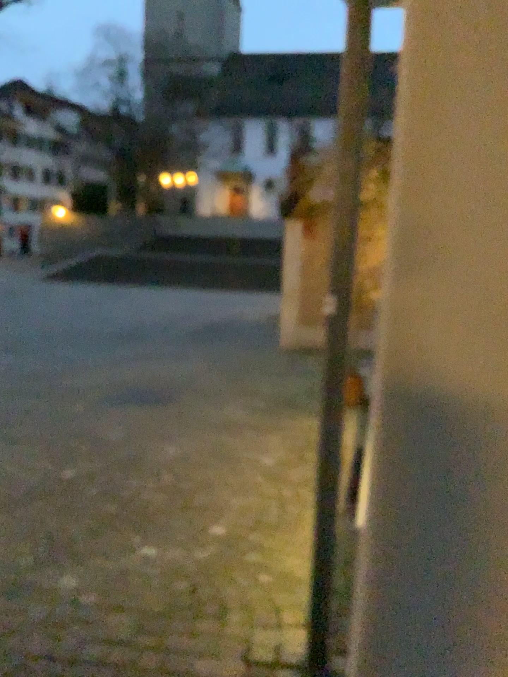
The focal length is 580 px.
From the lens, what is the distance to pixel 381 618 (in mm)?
766

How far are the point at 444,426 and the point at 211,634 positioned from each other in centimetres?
179

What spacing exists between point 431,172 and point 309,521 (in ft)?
8.73

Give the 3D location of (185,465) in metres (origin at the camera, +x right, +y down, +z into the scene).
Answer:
(-0.46, 0.92, 4.00)

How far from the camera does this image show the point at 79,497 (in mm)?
3471

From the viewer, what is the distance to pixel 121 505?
3.35 m

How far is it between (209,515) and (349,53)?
2533mm

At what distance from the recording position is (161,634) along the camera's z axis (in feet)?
7.12

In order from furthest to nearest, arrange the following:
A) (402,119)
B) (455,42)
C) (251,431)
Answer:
(251,431), (402,119), (455,42)

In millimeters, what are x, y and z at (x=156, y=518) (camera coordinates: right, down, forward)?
(-527, 1020, 3168)

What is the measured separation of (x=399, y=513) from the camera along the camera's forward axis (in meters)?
0.75

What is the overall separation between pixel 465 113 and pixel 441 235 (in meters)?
0.14

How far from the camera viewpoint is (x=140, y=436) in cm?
468

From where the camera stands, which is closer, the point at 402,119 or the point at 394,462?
the point at 402,119

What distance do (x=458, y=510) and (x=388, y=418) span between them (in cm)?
14

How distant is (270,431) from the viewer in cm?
472

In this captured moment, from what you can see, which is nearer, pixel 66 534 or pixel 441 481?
pixel 441 481

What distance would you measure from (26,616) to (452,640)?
2102 millimetres

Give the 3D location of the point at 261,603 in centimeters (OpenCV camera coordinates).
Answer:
(4, 109, 232)

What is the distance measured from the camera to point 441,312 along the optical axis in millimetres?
693

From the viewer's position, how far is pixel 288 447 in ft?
14.1

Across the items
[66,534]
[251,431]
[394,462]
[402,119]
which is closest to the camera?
[402,119]
